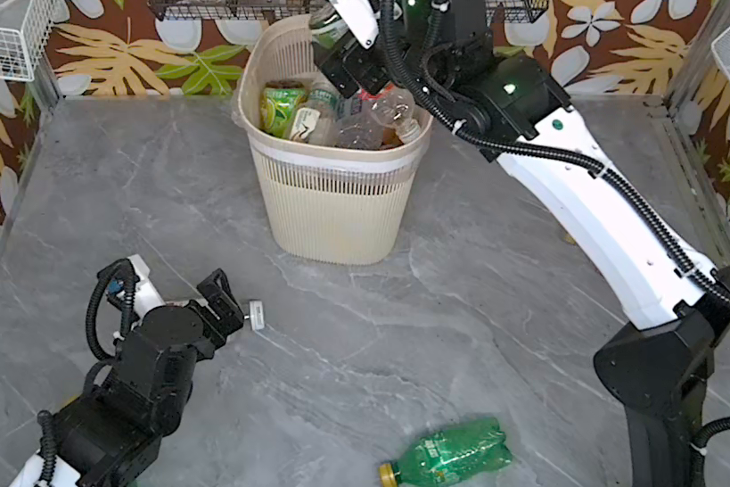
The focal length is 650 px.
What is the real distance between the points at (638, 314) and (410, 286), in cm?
49.9
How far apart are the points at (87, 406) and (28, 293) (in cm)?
44.7
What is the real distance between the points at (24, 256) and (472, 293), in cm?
69.5
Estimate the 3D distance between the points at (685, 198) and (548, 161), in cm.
73.8
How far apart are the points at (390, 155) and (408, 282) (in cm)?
28.8
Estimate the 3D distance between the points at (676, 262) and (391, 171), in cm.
36.7
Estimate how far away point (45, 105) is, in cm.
124.2
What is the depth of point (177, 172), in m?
1.123
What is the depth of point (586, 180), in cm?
51.2
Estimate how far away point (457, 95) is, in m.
0.542
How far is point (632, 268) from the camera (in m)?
0.499
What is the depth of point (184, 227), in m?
1.061
